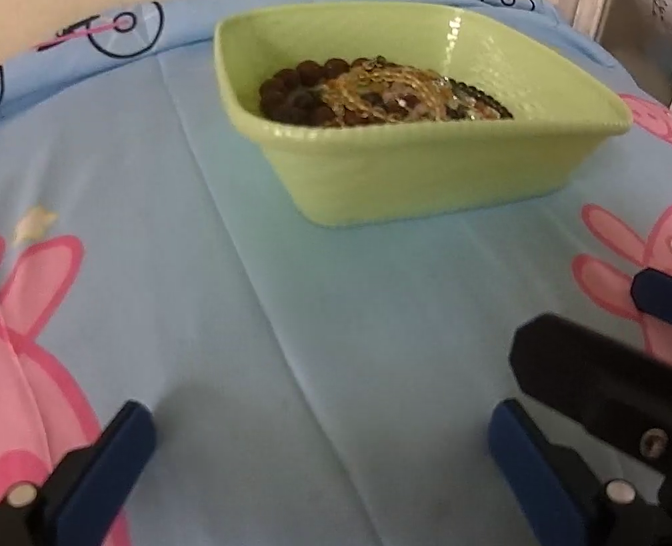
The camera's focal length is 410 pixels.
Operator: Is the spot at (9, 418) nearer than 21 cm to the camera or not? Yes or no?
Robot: yes
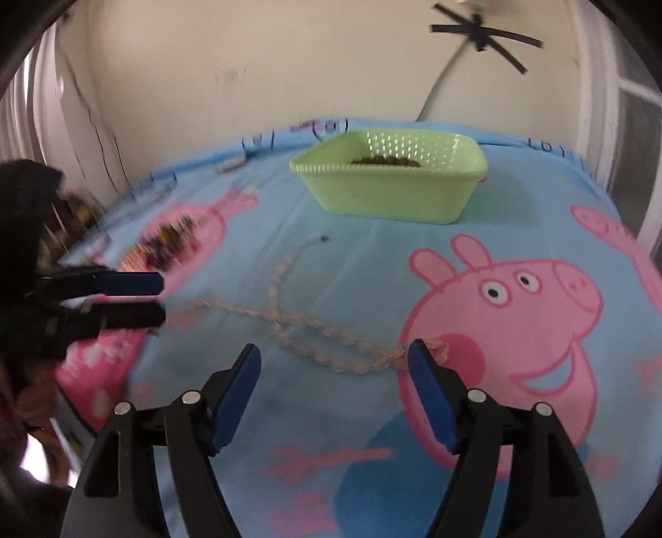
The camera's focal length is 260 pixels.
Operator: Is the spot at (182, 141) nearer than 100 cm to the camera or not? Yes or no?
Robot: yes
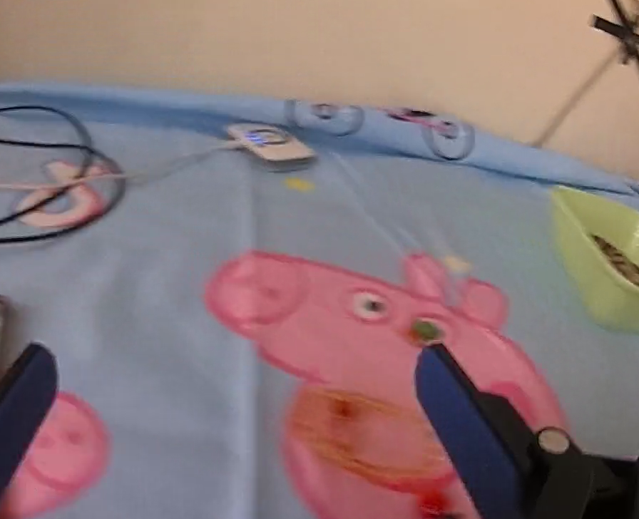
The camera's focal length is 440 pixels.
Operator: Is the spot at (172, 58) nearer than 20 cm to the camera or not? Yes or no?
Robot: no
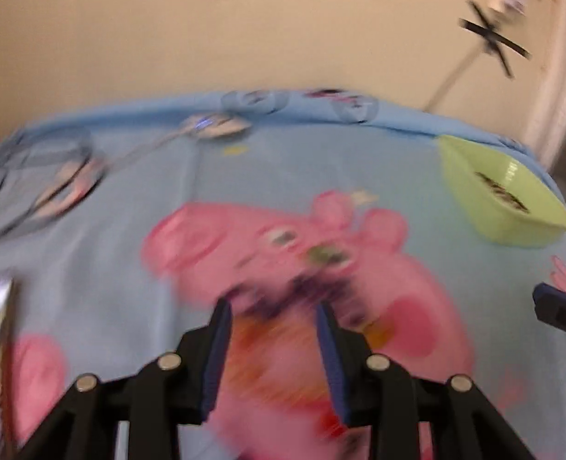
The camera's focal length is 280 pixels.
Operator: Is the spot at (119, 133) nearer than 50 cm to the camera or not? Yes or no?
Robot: yes
